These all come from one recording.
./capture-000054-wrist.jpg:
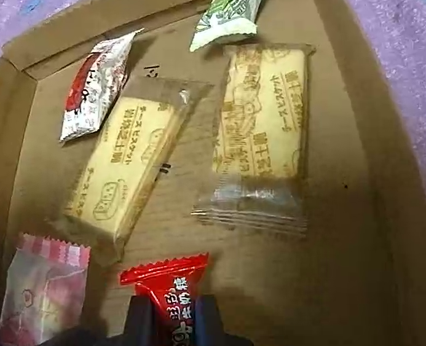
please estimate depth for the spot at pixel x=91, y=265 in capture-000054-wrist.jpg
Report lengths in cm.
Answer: 16.0
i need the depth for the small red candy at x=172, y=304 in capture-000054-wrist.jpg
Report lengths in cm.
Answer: 11.6
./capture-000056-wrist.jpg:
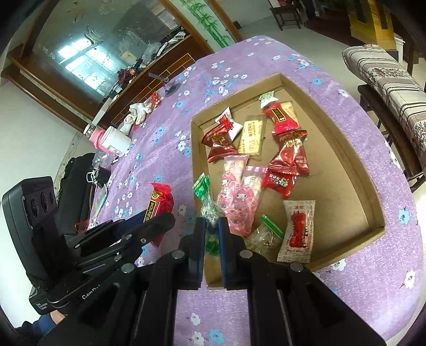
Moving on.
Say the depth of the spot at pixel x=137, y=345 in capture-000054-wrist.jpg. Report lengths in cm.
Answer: 8.7
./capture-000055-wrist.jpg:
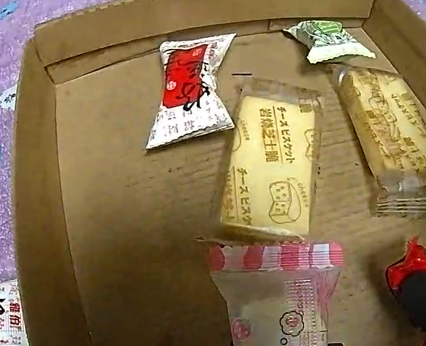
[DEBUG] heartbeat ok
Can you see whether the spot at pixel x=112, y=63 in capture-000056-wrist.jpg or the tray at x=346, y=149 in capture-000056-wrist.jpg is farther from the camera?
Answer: spot at pixel x=112, y=63 in capture-000056-wrist.jpg
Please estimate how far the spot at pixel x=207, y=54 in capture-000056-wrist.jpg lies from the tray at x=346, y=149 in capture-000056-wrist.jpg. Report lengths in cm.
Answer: 122.2
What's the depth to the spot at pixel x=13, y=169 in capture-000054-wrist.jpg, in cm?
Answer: 21.4
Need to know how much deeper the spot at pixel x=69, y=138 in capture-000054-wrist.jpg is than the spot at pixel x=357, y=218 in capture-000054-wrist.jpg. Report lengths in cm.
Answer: 5.4
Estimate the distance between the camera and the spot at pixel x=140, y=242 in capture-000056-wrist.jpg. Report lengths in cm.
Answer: 12.1
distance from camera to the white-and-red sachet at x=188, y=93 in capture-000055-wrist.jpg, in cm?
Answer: 16.1
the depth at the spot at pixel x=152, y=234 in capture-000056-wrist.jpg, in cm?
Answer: 13.1
